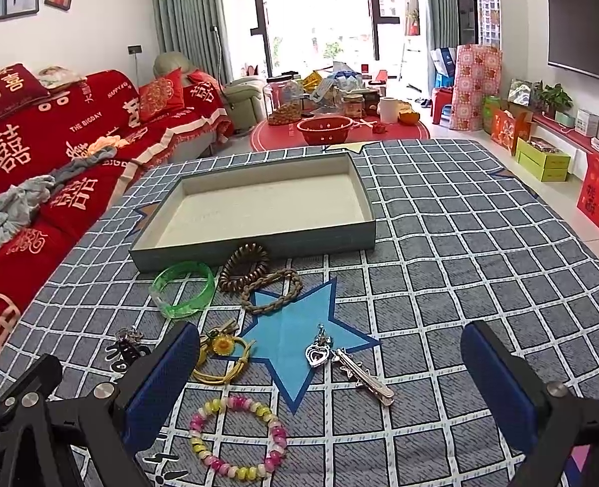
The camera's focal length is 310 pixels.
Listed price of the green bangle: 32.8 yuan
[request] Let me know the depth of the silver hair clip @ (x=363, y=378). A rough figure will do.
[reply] From where the picture was taken, the silver hair clip @ (x=363, y=378) is about 20 cm away.
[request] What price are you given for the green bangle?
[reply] 32.8 yuan
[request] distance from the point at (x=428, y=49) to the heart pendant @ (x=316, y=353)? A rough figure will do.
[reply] The heart pendant @ (x=316, y=353) lies at a distance from the point at (x=428, y=49) of about 357 cm.
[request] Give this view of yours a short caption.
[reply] Jewelry and an open tray on a checked cloth
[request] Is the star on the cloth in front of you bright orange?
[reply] No, the star in front of me is blue.
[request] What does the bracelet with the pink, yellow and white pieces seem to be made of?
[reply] It seems to be made of small beads strung together in a loop.
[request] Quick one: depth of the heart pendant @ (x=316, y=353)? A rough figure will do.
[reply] The heart pendant @ (x=316, y=353) appears at a camera distance of 23 cm.
